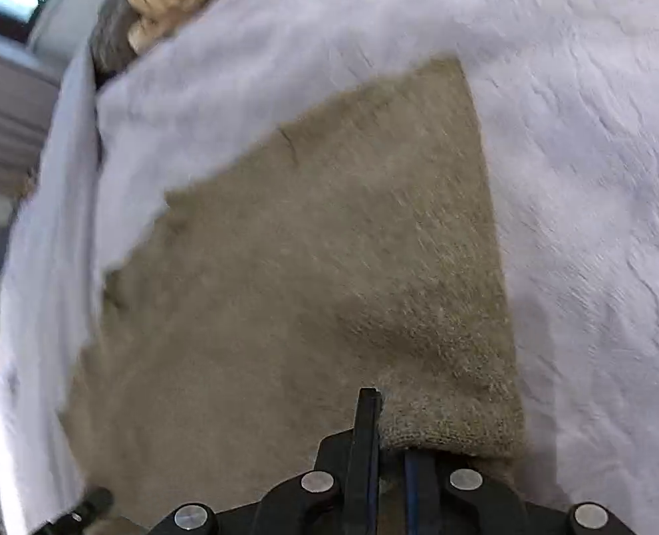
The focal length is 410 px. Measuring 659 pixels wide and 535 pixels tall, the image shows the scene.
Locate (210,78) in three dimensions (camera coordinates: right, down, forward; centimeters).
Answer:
(-9.1, -13.9, 27.1)

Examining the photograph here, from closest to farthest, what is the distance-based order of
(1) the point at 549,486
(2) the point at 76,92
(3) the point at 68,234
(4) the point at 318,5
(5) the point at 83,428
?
(1) the point at 549,486 < (4) the point at 318,5 < (5) the point at 83,428 < (3) the point at 68,234 < (2) the point at 76,92

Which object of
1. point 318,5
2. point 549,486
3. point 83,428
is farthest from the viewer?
point 83,428

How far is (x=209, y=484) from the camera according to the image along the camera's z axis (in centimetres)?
18.2

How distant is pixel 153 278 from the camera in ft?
0.892

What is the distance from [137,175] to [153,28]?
0.233m

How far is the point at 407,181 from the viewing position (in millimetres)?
142

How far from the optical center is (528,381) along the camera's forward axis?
0.341 ft

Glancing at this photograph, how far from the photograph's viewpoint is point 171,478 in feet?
0.674

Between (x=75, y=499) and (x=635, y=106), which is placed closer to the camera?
(x=635, y=106)

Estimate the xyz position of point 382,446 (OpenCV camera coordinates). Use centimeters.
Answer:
(1.2, 4.2, 9.0)

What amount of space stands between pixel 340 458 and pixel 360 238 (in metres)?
0.083

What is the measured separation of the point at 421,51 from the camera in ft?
0.511

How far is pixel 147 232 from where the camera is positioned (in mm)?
298

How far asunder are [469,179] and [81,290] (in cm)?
43.5

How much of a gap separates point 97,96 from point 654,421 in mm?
764

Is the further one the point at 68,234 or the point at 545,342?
the point at 68,234

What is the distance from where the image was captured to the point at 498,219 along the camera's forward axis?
0.400 ft

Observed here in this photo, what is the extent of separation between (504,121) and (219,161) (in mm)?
178

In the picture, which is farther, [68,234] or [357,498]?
[68,234]

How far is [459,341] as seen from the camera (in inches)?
4.36

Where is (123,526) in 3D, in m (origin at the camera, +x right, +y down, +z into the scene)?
(-0.177, 0.201, 0.252)

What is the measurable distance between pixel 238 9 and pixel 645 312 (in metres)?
0.336
